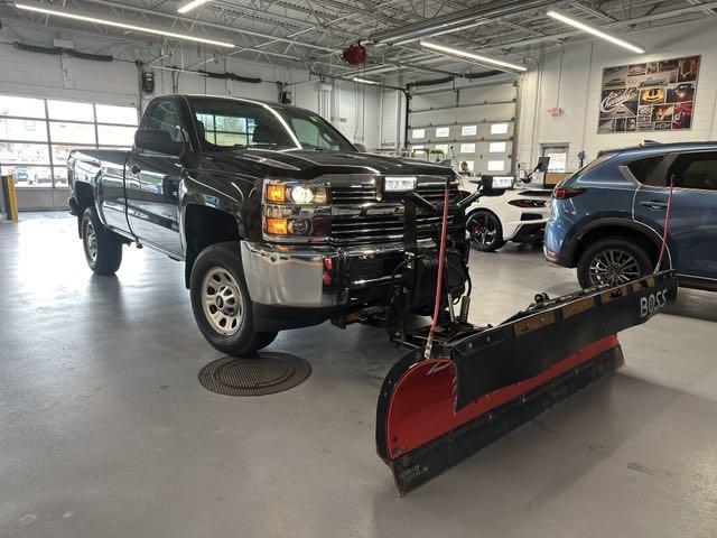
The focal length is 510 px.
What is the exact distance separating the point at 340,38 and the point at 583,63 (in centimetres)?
751

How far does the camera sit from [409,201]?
301 cm

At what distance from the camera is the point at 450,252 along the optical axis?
125 inches

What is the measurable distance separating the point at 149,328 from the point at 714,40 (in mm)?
15051

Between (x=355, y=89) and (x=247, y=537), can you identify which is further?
(x=355, y=89)

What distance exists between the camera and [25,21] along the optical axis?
13.8 metres

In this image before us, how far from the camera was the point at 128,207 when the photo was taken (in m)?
4.55

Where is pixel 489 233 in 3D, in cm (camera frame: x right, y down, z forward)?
(221, -60, 856)

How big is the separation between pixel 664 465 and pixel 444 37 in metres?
15.0

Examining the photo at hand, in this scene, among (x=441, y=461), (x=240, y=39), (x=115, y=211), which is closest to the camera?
(x=441, y=461)

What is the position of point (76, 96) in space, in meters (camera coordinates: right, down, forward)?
(-8.43, -5.15, 15.14)

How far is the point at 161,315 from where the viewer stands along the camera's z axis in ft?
14.7

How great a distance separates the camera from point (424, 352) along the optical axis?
73.0 inches

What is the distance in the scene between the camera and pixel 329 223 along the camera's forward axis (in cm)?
278

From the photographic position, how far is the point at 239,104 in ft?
13.2

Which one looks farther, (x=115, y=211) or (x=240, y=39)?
(x=240, y=39)

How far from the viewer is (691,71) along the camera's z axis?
43.1 ft

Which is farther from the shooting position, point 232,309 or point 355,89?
point 355,89

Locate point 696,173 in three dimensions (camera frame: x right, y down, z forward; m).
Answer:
(2.96, -0.84, 4.44)

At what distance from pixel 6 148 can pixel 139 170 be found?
44.7 feet

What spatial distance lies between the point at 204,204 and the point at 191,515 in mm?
1946

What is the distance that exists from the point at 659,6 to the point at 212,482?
15.4 m

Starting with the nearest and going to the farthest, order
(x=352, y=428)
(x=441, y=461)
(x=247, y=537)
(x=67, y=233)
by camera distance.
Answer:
(x=247, y=537) < (x=441, y=461) < (x=352, y=428) < (x=67, y=233)
